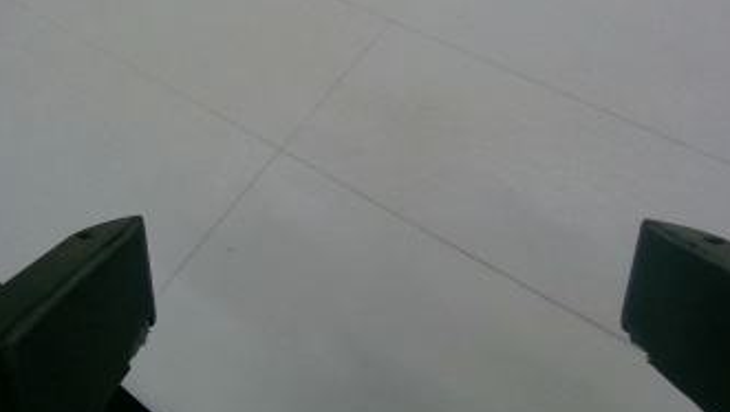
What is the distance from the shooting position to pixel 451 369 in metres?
0.168

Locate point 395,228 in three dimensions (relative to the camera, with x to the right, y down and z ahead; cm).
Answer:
(1.2, 0.9, 19.2)

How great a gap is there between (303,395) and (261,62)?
0.155m

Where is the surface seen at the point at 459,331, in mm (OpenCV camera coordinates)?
(34, 45, 173)

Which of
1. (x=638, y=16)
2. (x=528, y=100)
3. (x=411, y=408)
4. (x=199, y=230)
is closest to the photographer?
(x=411, y=408)

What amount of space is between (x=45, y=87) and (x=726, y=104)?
0.317 metres

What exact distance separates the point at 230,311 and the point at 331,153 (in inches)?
3.10

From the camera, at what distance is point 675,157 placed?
0.205 metres

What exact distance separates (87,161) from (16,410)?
180mm

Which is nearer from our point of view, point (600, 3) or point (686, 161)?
point (686, 161)

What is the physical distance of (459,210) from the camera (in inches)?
7.69

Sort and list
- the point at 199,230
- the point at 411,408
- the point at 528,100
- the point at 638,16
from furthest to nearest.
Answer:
the point at 638,16 > the point at 528,100 > the point at 199,230 > the point at 411,408

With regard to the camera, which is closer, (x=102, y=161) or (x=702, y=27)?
(x=102, y=161)

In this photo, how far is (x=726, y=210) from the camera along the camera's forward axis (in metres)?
0.194

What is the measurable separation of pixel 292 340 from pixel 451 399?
59mm

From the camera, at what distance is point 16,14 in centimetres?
25.1

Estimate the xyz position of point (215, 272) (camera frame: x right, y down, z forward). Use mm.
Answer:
(-59, 26, 184)

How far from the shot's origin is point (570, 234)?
0.624ft

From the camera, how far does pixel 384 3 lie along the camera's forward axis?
0.250 metres

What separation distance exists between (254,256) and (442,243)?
0.074 m

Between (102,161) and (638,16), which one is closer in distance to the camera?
(102,161)

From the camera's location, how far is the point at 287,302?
0.178 meters

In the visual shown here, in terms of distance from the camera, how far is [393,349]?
0.171 metres
